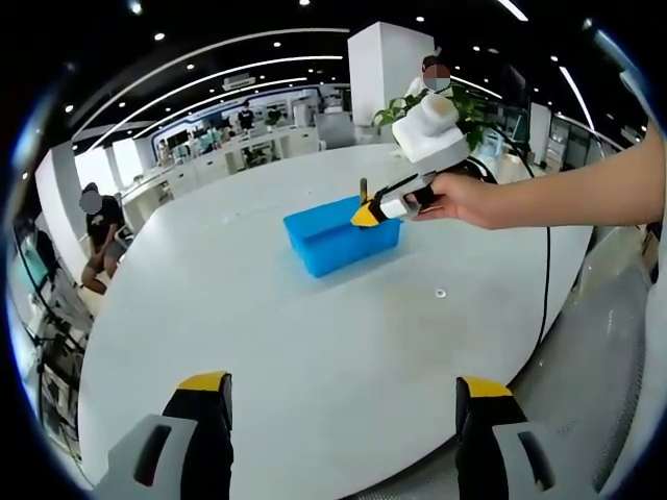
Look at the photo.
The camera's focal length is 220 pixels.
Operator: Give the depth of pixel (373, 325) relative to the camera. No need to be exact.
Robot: 26 cm
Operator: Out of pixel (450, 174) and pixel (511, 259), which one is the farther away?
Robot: pixel (511, 259)
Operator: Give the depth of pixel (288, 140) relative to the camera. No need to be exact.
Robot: 223 cm
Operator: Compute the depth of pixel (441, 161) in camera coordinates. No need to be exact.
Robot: 19 cm
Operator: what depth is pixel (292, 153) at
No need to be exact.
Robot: 231 cm
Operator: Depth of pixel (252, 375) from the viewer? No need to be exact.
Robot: 21 cm
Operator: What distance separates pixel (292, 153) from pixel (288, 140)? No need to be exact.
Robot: 18 cm
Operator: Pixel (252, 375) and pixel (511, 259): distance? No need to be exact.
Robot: 44 cm
